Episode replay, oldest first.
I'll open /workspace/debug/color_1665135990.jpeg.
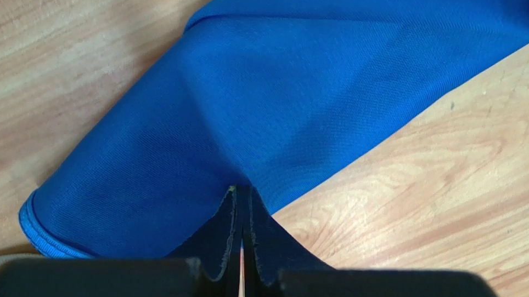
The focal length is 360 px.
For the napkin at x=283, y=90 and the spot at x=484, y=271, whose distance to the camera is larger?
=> spot at x=484, y=271
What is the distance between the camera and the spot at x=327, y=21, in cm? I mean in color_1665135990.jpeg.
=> 12.7
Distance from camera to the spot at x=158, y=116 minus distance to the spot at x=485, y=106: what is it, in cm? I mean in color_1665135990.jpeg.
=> -4.1
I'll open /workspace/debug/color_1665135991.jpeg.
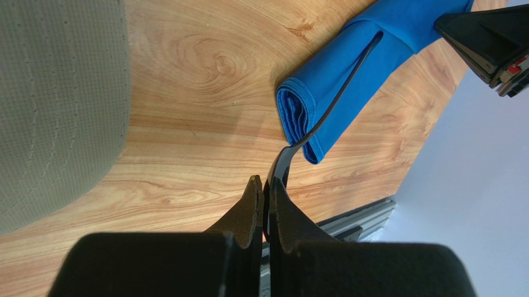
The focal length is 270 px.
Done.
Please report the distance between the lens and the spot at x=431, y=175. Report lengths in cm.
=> 60.8
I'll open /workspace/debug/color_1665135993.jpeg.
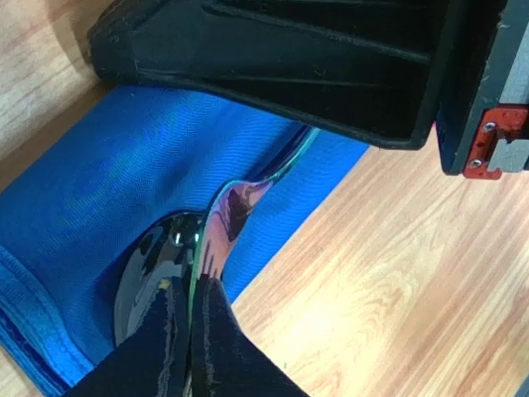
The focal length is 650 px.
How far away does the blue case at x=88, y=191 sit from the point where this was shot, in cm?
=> 14.8
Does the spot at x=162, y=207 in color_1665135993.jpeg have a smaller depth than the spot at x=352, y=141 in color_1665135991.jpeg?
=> yes
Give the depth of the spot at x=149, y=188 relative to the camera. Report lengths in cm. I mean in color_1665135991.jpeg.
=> 15.8
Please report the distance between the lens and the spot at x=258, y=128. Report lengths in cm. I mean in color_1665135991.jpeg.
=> 19.8
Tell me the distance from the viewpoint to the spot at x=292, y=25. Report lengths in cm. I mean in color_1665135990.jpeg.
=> 12.5
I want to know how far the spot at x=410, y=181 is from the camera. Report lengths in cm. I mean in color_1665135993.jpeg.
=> 28.8
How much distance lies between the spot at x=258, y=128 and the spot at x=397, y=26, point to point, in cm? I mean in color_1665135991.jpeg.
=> 14.7
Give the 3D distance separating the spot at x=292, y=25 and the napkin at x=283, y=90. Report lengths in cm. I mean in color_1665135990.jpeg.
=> 2.3
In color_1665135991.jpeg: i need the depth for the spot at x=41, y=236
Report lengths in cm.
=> 12.9
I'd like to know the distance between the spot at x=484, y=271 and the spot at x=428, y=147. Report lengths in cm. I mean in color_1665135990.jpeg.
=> 10.6
